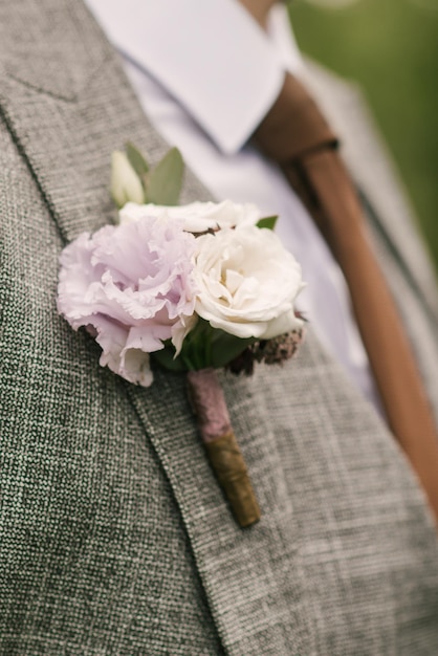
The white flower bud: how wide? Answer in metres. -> 0.008
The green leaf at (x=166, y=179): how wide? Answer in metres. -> 0.010
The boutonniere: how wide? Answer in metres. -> 0.059
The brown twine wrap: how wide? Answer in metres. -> 0.010
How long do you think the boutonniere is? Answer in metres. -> 0.110
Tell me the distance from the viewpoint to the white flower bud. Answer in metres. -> 0.323
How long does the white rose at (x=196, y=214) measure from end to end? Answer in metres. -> 0.040
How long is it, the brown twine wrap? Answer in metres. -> 0.049
